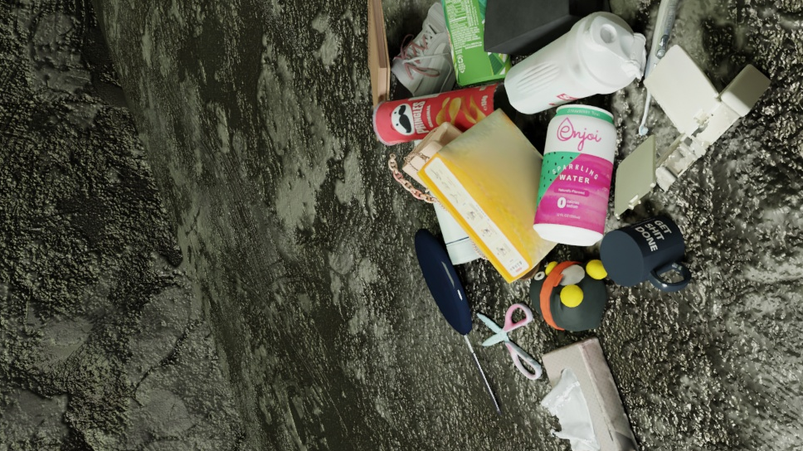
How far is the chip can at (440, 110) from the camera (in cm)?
116.0
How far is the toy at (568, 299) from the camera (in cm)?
105.9
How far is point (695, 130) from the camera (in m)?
0.73
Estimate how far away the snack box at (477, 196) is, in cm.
102.6
